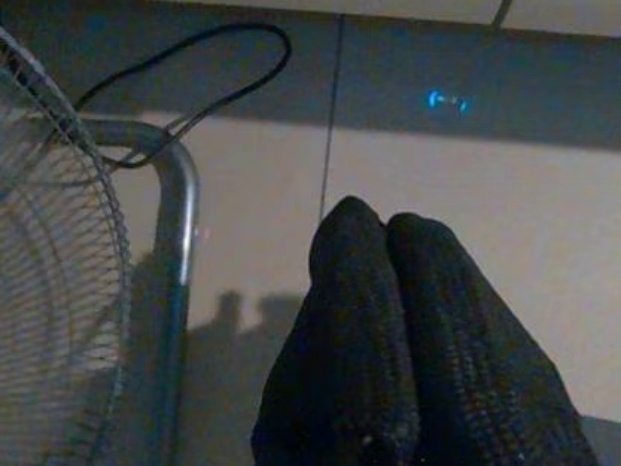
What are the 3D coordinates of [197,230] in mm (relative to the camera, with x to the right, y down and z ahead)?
(-112, -3, 611)

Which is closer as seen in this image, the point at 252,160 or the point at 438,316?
the point at 438,316

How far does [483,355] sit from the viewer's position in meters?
0.064

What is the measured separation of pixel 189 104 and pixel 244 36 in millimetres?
94

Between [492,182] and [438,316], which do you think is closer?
[438,316]

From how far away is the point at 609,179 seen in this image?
1.909ft

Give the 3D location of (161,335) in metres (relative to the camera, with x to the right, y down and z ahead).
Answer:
(-0.147, 0.101, 0.618)

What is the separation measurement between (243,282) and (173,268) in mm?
72

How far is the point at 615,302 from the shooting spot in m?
0.570

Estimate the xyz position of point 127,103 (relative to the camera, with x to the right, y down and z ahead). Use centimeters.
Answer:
(-19.3, -13.7, 63.9)

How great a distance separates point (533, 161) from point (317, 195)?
0.716 feet

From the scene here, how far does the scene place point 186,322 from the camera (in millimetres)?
621

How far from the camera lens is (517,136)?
0.592 meters

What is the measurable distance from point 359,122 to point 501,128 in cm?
14.2

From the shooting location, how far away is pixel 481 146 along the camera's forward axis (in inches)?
23.50

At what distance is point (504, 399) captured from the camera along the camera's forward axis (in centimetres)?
6.0

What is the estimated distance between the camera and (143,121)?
2.076ft

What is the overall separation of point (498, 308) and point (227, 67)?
1.967 ft

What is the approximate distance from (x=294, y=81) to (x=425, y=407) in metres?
0.592

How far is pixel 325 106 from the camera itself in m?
0.620

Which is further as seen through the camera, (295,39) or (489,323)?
(295,39)
